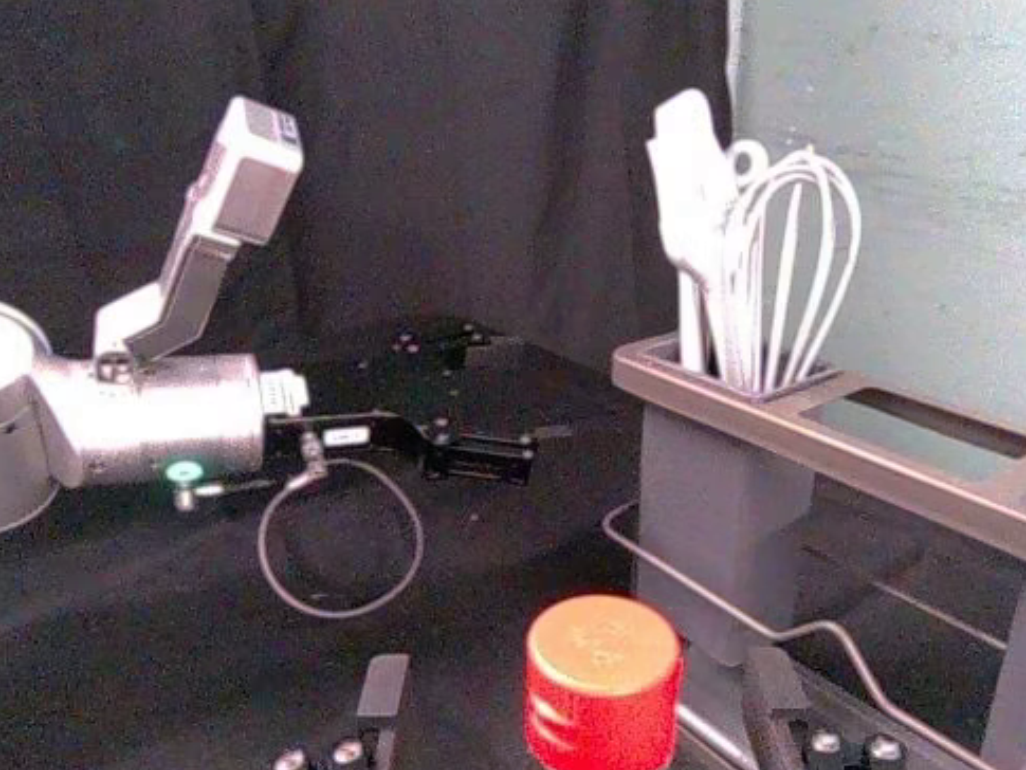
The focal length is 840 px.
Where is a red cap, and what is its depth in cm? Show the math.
Pixel: (603, 656)
Edge pixels: (528, 688), (676, 692)
Apparent size = √((676 − 528)² + (692 − 688)²) = 148 px
True size ≈ 2.7 cm
Depth = focal length × true size / apparent size = 840 × 2.7 / 148 = 15.3 cm
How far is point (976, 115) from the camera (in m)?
0.73
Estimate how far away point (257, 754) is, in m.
0.35
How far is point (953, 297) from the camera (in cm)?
79.2
